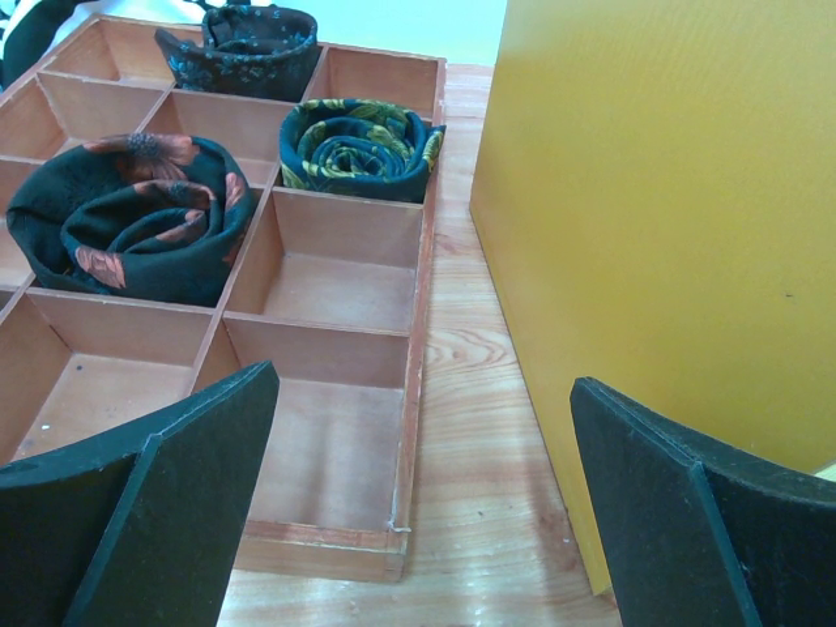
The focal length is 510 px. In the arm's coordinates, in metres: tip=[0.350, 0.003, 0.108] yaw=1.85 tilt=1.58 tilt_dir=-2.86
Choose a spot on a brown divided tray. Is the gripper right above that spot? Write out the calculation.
Brown divided tray: pixel (327, 294)
Going straight down, the gripper lands at: (414, 457)
Error right in the image ≈ -0.051 m
Error up in the image ≈ 0.113 m
Image right, in the arm's axes = (cos(yaw), sin(yaw)) = (cos(1.85), sin(1.85)) = (-0.276, 0.961)
Image up, in the arm's axes = (-sin(yaw), cos(yaw)) = (-0.961, -0.276)
Move = error right × image right + error up × image up = -0.051 × (-0.276, 0.961) + 0.113 × (-0.961, -0.276) = (-0.095, -0.080) m
Goal = tip + move = (0.350, 0.003) + (-0.095, -0.080) = (0.255, -0.077) m
Distance to move = √((-0.095)² + (-0.080)²) = 0.124 m
Lined up (within 0.02 m)? 0.124 ≥ 0.02, so no
